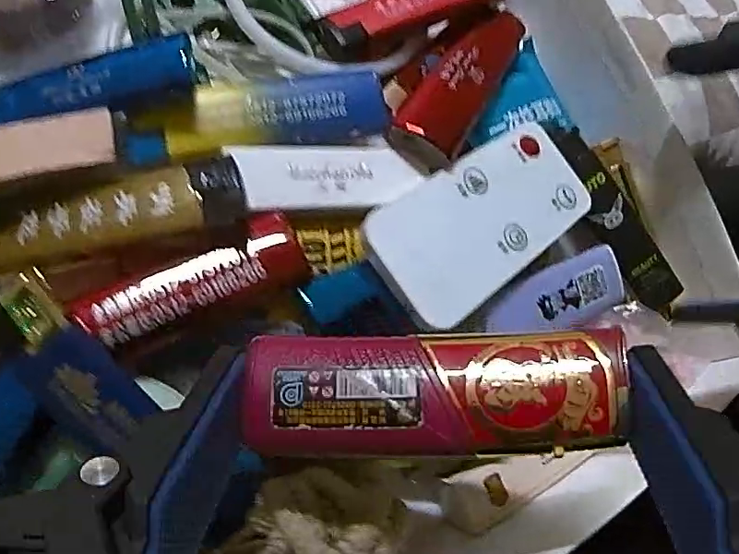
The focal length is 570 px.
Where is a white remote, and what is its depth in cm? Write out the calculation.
Position in the image: (474, 225)
Edges: (439, 173), (516, 274)
Size in the image = √((516 - 439)² + (274 - 173)²) = 127 px
Real size ≈ 3.8 cm
Depth = focal length × real size / size in the image = 570 × 3.8 / 127 = 17.1 cm
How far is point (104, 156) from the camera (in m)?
0.129
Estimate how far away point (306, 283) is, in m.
0.146
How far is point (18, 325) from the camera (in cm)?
10.1
